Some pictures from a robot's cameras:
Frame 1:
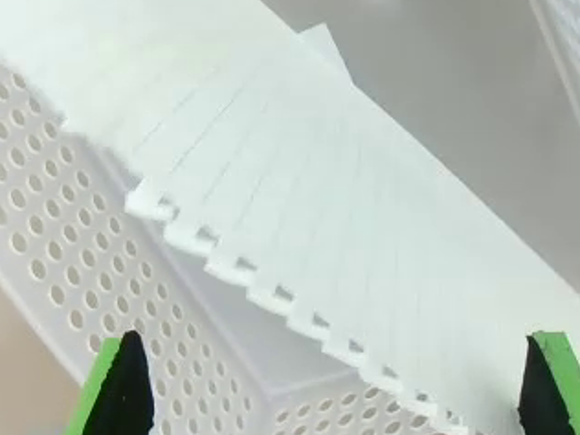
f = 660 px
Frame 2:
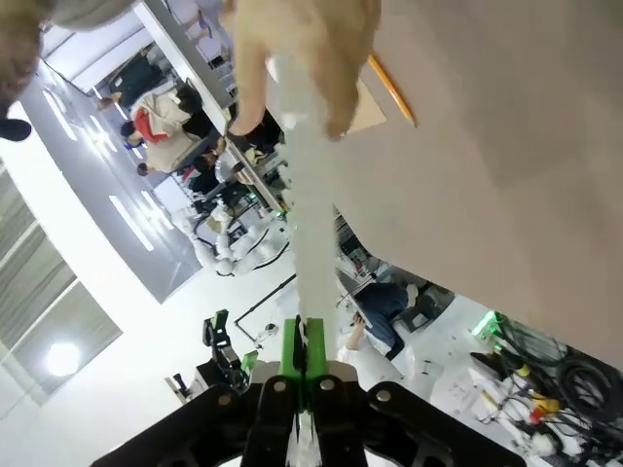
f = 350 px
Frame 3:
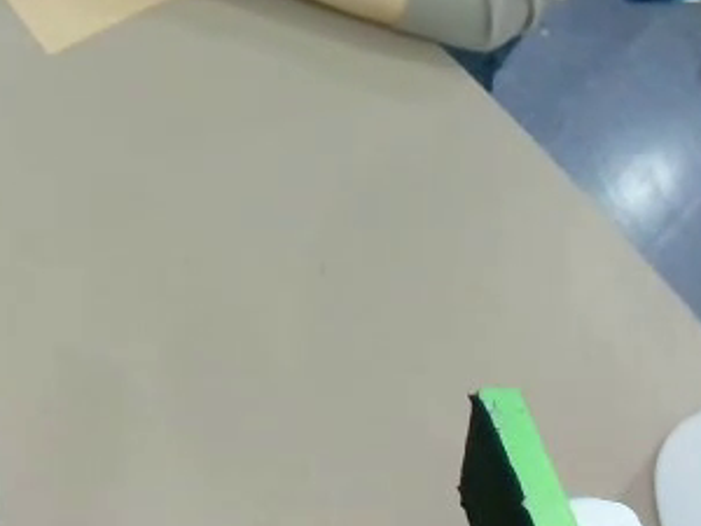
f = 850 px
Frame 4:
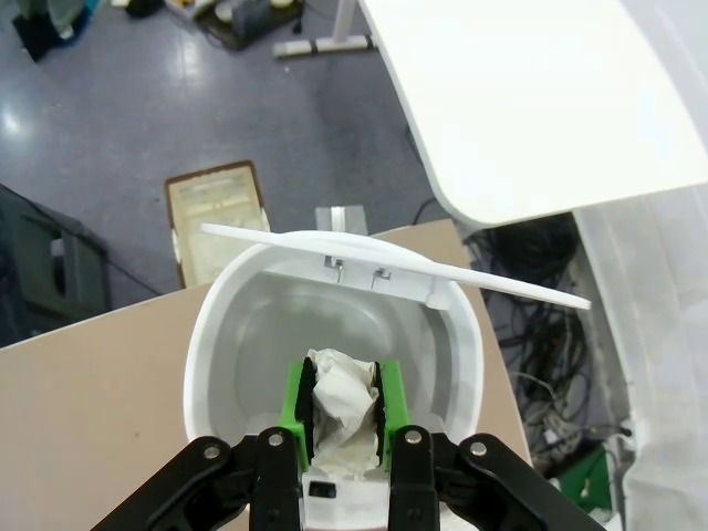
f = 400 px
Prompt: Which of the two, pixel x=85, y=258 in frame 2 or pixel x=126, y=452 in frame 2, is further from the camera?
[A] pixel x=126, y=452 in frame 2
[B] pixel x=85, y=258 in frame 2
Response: B

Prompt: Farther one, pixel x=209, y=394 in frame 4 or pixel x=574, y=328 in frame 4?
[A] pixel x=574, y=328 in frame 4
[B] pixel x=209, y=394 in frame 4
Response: A

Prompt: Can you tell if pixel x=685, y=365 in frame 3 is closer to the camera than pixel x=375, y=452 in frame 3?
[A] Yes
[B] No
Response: B

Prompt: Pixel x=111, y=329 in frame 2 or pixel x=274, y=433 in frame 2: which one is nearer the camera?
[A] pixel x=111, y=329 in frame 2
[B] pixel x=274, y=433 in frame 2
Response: B

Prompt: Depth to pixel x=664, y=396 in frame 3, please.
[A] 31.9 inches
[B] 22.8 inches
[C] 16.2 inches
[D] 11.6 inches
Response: B

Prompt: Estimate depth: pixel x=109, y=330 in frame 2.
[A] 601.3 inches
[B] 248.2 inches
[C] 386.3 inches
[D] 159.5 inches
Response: D

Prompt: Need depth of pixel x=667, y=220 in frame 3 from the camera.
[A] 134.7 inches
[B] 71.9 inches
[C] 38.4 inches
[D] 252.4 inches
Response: B

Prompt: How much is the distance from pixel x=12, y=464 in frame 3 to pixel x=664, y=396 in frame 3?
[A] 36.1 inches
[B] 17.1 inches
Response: B

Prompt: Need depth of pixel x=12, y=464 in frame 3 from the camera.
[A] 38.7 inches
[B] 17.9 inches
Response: B

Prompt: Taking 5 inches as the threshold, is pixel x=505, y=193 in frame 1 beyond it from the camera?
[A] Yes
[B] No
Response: A

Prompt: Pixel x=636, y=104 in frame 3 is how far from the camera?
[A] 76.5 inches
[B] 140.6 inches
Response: A

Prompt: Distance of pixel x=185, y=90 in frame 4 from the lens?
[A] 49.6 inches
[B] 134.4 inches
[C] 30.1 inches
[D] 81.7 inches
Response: A

